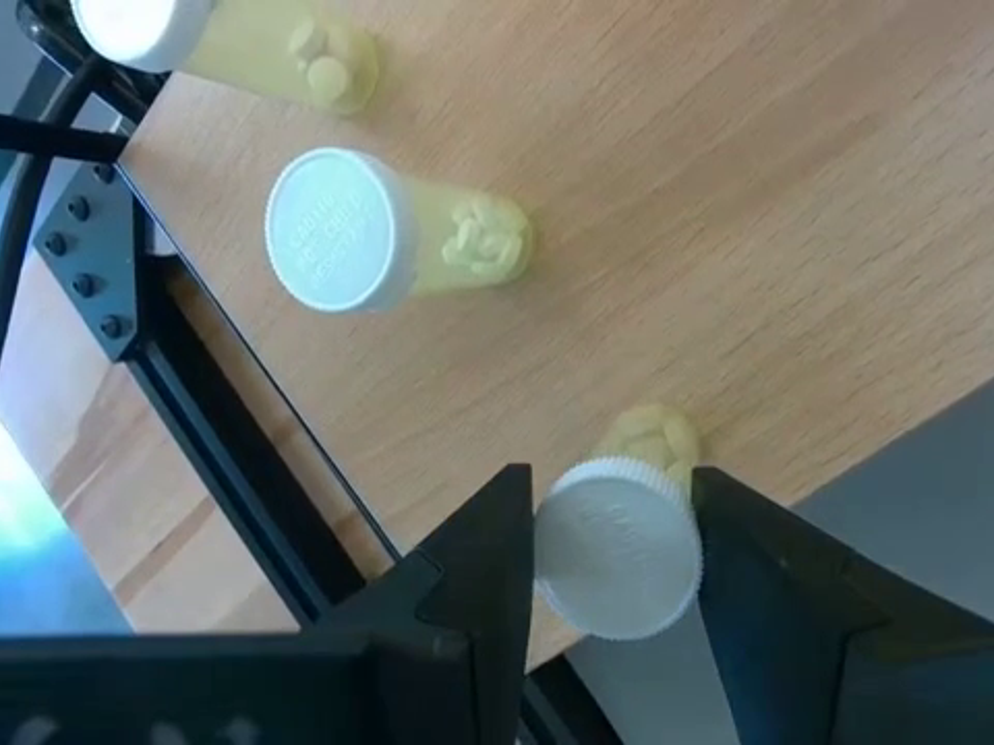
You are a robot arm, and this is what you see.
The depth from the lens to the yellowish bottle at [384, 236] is 10.4 centimetres.
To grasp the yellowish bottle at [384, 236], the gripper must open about 2.0 centimetres.
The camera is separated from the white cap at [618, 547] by 10.0 centimetres.
